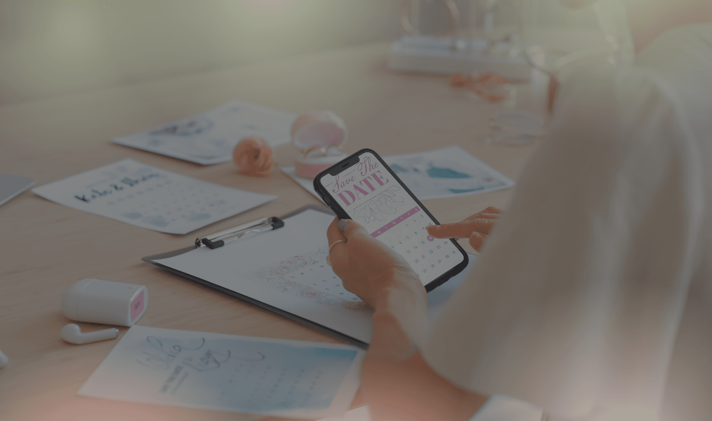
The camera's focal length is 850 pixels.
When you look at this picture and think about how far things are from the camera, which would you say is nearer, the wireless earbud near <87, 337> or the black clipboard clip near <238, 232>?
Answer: Going with the wireless earbud.
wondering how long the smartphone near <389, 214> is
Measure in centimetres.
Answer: About 14.7 cm.
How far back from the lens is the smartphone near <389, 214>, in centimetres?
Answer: 77.2 cm from the camera.
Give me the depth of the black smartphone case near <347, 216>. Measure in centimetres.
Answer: The black smartphone case near <347, 216> sits about 74.8 cm away.
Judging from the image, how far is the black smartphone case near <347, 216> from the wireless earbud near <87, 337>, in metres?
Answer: About 0.237 m, straight-line.
